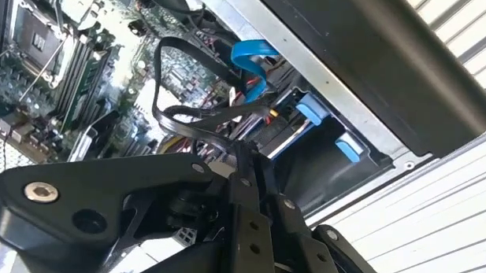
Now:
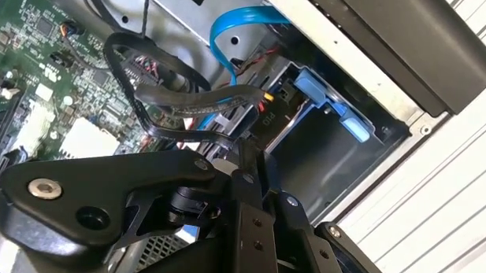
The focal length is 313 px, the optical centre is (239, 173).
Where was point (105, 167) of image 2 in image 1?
on the gripper
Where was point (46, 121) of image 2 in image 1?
[125, 78]
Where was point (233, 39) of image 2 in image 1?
hidden
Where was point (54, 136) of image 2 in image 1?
[132, 91]
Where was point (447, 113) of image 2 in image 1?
[431, 155]
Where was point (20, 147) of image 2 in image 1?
[107, 98]
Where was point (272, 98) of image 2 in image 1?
[276, 115]
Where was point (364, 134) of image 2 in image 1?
[354, 157]
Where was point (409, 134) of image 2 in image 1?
[393, 166]
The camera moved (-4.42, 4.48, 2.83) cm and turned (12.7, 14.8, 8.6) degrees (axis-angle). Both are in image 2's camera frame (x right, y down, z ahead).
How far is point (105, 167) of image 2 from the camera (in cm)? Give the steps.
Same point in image 1: it moves with the camera, so can't triangulate
Estimated depth ≈ 8.8 cm
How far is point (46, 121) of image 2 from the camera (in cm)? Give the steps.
Same point in image 1: (125, 78)
Lens distortion: small
With the camera's turn undone = (125, 78) rotated by (-12.7, -14.8, -8.6) degrees = (19, 168)
Shift in y = 168 - 121 = 47 px
Pixels from centre = 168 - 173 = -5 px
Depth = (focal length · move down - pixels from centre · move ahead) / shift = (313 · 4.48 - (-5) · 2.83) / 47 = (1402.24 - (-14.15)) / 47 = 1416.39 / 47 = 30.1 cm
